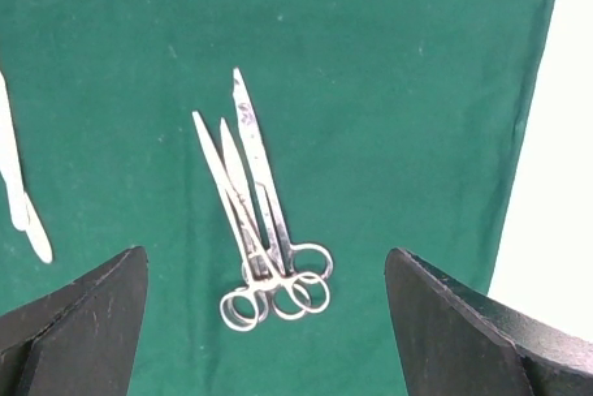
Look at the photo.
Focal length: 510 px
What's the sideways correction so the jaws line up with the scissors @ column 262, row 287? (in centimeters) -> That's 0.4 cm left.
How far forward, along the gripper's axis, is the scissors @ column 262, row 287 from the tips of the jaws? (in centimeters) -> Approximately 7.9 cm.
